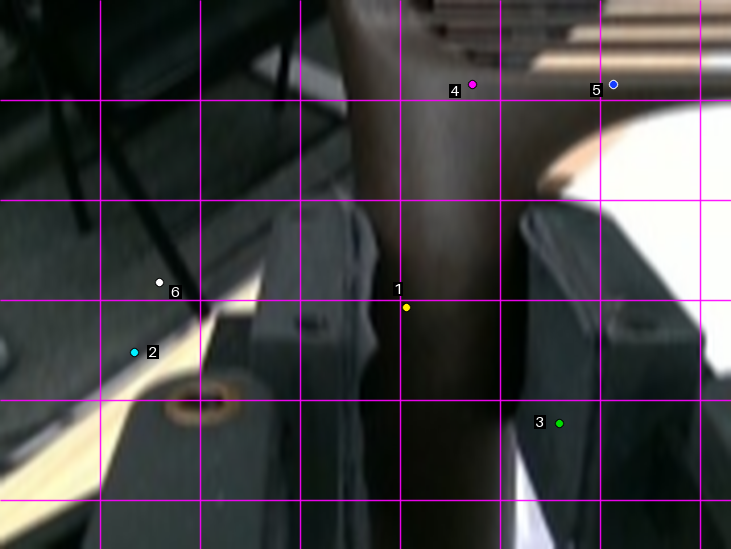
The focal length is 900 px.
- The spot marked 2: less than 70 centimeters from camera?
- no
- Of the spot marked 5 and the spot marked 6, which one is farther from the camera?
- The spot marked 6 is the farther one.
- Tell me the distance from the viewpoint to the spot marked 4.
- It's 9.7 centimeters away.
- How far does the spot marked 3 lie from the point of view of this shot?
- About 8.8 centimeters from the camera.
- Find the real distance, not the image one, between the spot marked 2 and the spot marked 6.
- Around 14.2 centimeters.
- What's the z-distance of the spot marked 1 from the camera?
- It's about 10.0 centimeters away.
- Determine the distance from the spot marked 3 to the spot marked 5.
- About 3.7 centimeters, straight-line.
